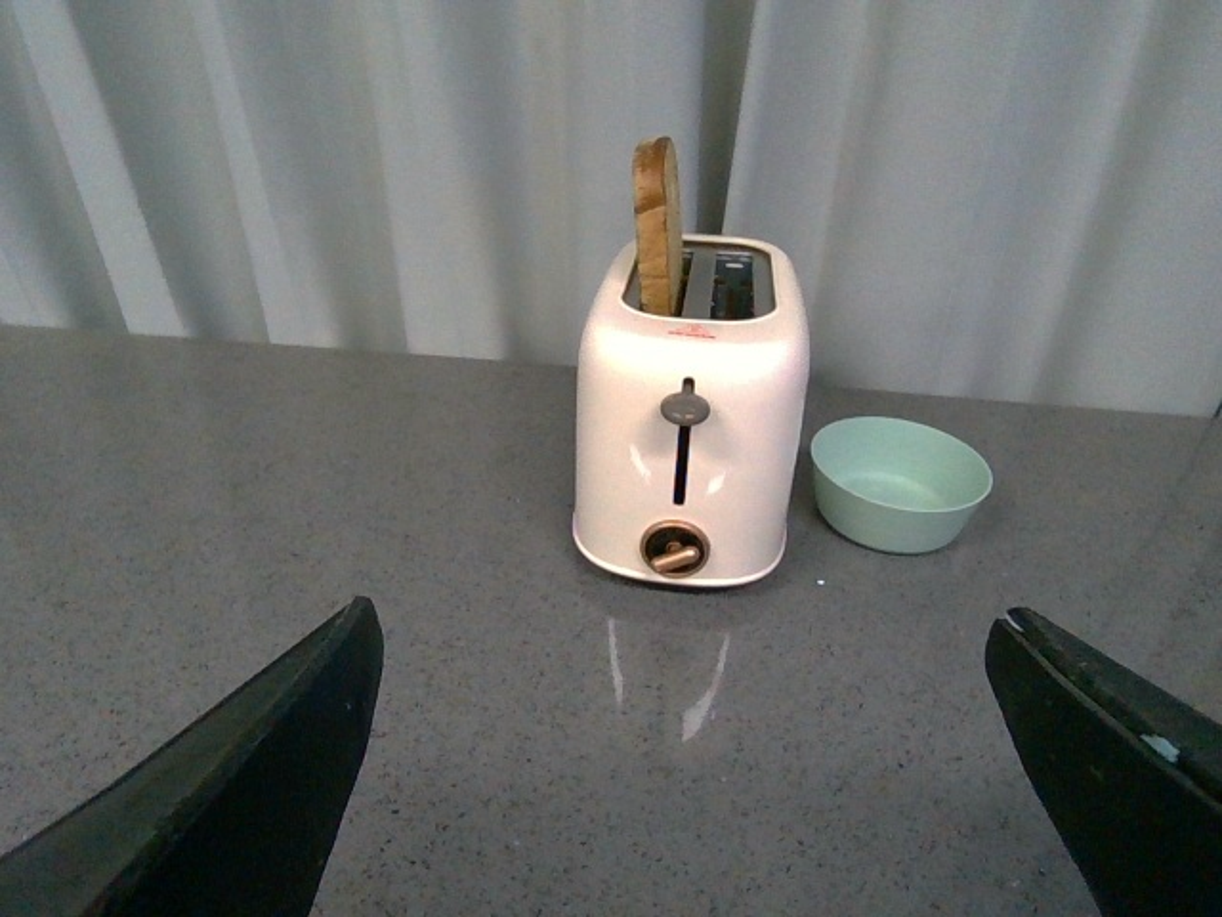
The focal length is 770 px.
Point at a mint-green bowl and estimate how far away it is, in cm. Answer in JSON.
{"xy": [902, 486], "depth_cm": 56.6}
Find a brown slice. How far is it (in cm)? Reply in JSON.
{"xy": [655, 163], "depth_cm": 41.5}
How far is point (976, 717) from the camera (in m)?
0.39
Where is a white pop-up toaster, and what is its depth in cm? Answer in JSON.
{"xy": [694, 396], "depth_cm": 36.5}
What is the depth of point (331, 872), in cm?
31.1
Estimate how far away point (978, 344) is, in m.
0.69
